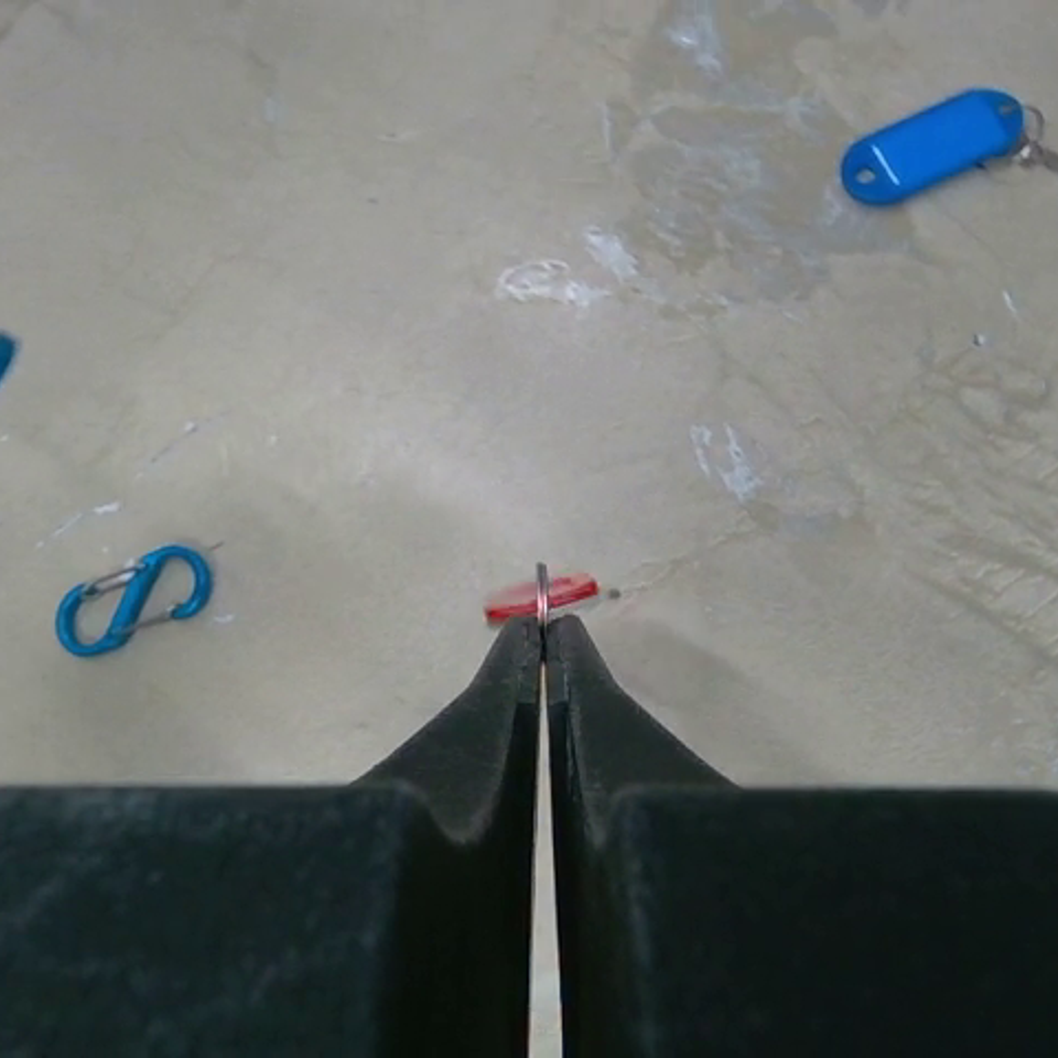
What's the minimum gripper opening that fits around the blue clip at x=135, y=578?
Approx. 19 mm.
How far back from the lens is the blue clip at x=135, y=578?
Approx. 257 mm.
